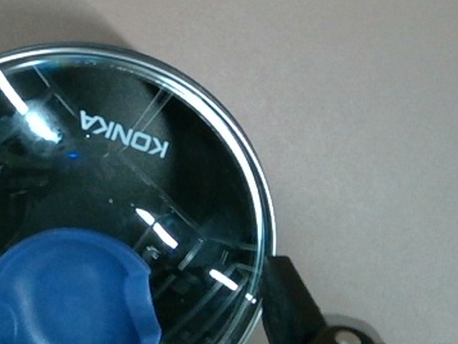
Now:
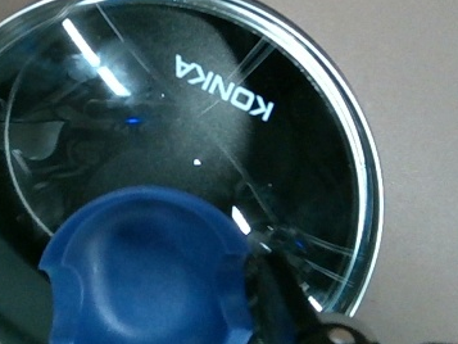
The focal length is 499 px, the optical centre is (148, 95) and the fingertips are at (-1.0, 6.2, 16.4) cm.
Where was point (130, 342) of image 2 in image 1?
out of view
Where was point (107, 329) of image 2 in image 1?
out of view
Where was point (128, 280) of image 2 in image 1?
[55, 309]
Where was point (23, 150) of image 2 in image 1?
out of view
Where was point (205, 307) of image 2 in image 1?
[121, 324]
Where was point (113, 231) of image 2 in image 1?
[36, 269]
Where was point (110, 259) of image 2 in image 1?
[37, 293]
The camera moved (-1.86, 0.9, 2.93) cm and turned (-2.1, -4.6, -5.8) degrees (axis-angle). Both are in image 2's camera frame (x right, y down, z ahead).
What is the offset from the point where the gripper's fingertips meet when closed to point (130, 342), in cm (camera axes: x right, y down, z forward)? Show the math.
Same point in image 1: out of view, so can't triangulate
Estimated depth ≈ 14.6 cm
Right of the camera = (x - centre x) * depth / focal length = (130 - 148) * 14.6 / 499 = -0.5 cm
Down from the camera = (y - centre y) * depth / focal length = (342 - 95) * 14.6 / 499 = 7.2 cm
Offset = (right, down, depth) - fingertips = (-0.5, 7.2, 14.6) - (-1.0, 6.2, 16.4) = (0.5, 1.0, -1.8) cm
Between the fingers? yes
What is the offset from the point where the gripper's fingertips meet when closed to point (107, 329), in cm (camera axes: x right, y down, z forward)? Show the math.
Same point in image 1: out of view, so can't triangulate
Estimated depth ≈ 14.5 cm
Right of the camera = (x - centre x) * depth / focal length = (107 - 148) * 14.5 / 499 = -1.2 cm
Down from the camera = (y - centre y) * depth / focal length = (329 - 95) * 14.5 / 499 = 6.8 cm
Offset = (right, down, depth) - fingertips = (-1.2, 6.8, 14.5) - (-1.0, 6.2, 16.4) = (-0.2, 0.6, -1.9) cm
Between the fingers? yes
